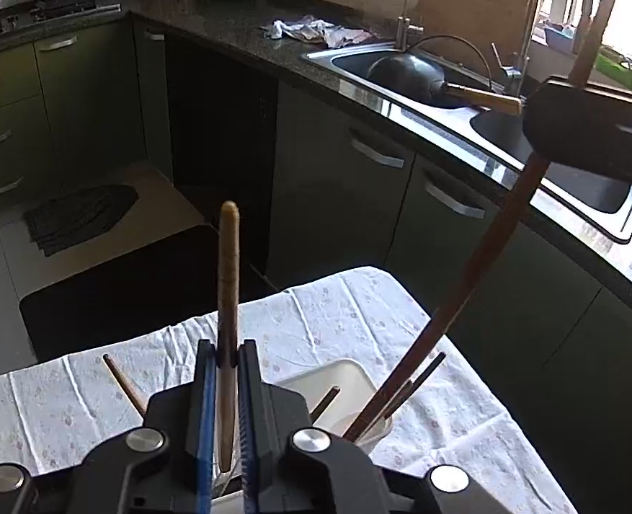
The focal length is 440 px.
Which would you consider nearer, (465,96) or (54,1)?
(465,96)

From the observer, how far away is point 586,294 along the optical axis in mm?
614

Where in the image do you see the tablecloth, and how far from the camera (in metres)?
(55, 409), 0.383 metres

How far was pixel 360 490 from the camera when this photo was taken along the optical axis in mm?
69

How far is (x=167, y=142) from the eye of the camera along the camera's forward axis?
5.394 ft

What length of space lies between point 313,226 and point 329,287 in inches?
22.79

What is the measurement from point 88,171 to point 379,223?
1.398m

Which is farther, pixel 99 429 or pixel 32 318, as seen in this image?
pixel 32 318

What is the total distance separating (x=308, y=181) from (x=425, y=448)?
30.06 inches

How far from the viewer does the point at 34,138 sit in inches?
56.91

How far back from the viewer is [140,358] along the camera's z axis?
0.447 m

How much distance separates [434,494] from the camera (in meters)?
0.069

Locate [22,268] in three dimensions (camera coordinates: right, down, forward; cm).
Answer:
(-110.3, 5.0, 142.0)

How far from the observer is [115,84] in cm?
156.3

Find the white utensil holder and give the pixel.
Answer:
(346, 387)

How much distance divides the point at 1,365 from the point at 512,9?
183.4cm

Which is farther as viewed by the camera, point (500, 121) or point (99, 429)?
point (500, 121)

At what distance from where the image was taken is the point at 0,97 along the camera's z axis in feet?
4.067

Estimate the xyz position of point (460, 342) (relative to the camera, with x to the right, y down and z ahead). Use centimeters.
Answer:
(30.5, 17.5, 87.7)
